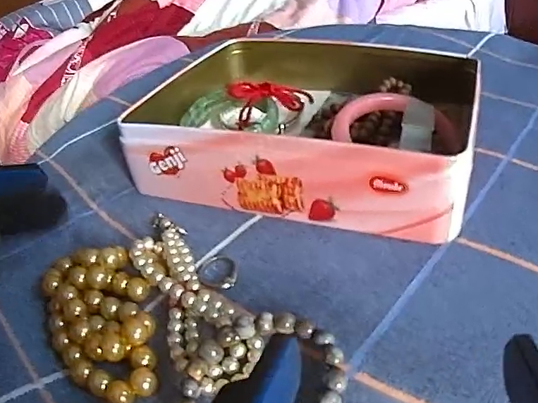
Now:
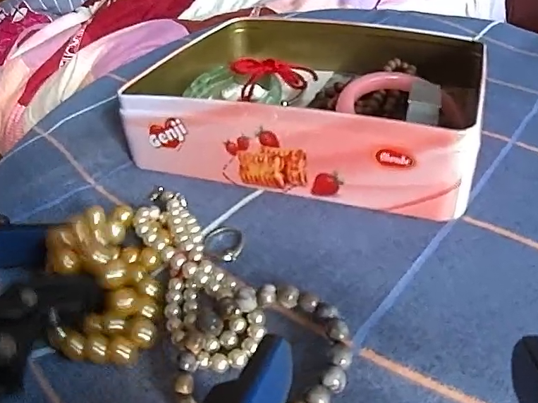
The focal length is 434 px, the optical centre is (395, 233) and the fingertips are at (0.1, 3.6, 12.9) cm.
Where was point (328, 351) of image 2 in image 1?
[324, 375]
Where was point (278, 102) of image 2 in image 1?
[275, 126]
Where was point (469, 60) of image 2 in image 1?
[463, 77]
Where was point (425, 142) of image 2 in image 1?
[417, 169]
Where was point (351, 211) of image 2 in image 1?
[347, 236]
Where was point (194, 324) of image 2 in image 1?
[195, 352]
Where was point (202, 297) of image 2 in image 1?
[202, 325]
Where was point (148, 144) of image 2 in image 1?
[148, 171]
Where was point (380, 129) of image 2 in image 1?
[372, 157]
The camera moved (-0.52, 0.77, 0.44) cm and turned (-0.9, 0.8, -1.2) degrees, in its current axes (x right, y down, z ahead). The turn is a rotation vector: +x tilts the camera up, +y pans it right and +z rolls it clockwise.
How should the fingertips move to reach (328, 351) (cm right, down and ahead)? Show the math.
Match in image 1: (324, 375)
Lens distortion: too large to triangulate
Depth ≈ 14.2 cm
Right of the camera ≈ -2.3 cm
Down from the camera ≈ 4.0 cm
Offset = (right, down, depth) - fingertips = (-2.3, 4.0, 14.2) - (0.1, 3.6, 12.9) = (-2.4, 0.4, 1.3) cm
Would closing now pinch that exact spot? maybe
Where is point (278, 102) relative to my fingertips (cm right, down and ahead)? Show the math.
Match in image 1: (275, 126)
Lens distortion: too large to triangulate
Depth ≈ 25.1 cm
Right of the camera ≈ -7.2 cm
Down from the camera ≈ -8.1 cm
Offset = (right, down, depth) - fingertips = (-7.2, -8.1, 25.1) - (0.1, 3.6, 12.9) = (-7.3, -11.7, 12.2) cm
Would closing now pinch that exact spot? no
